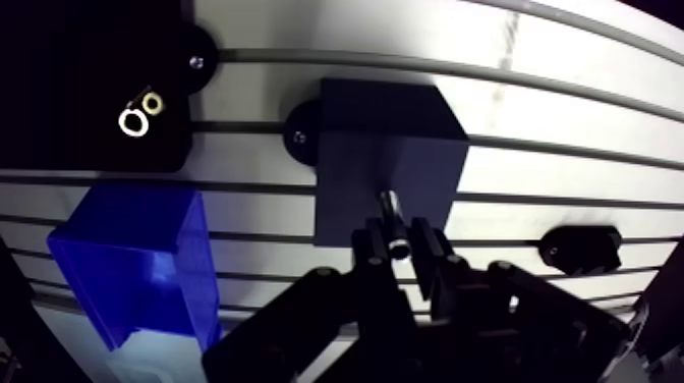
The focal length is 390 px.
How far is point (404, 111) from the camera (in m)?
0.199
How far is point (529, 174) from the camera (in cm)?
27.7
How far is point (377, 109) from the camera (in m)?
0.199
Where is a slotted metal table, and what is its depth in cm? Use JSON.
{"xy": [570, 111], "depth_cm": 24.2}
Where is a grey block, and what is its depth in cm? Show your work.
Position in the image: (387, 143)
Edges: (318, 161), (462, 169)
Span in pixels = sqrt((462 - 318)^2 + (169 - 161)^2) = 144 px
Real span ≈ 7.2 cm
Distance = focal length * real span / span in pixels = 390 * 7.2 / 144 = 19.5 cm
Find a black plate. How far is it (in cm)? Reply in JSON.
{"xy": [70, 62], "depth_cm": 21.1}
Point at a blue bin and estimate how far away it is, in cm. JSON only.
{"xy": [153, 276], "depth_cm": 35.5}
